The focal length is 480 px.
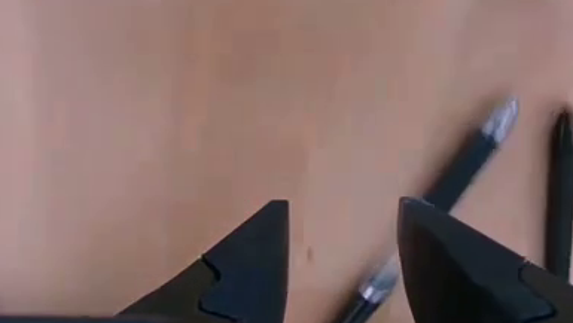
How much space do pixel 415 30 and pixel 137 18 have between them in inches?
3.63

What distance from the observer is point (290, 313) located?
0.690 ft

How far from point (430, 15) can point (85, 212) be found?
14.2 centimetres

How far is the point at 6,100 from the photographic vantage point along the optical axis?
0.521 ft

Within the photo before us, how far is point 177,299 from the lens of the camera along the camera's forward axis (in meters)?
0.063

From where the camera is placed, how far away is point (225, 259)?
0.075 metres

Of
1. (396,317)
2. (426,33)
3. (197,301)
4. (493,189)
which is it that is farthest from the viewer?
(396,317)

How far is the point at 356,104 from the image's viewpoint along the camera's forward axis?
172 millimetres

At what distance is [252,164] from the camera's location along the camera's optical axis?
0.178 meters

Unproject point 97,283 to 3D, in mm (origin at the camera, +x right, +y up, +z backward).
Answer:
(-75, -49, -194)

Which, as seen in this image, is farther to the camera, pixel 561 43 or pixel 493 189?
pixel 493 189

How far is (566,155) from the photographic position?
7.17 inches

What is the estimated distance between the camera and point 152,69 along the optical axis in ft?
0.523

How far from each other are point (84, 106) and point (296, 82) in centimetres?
7.3

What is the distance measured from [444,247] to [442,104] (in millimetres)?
106

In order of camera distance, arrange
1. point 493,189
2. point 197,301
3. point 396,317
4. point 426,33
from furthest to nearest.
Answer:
point 396,317 > point 493,189 > point 426,33 > point 197,301

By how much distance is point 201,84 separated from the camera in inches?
6.42

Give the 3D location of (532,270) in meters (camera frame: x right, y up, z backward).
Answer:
(0.036, -0.016, -0.071)

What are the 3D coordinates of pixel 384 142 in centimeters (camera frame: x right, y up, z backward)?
(3.6, 0.7, -17.9)

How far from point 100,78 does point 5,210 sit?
64mm

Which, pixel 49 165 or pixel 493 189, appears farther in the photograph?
pixel 493 189

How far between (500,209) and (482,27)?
7.6 centimetres

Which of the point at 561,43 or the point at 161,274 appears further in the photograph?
the point at 161,274
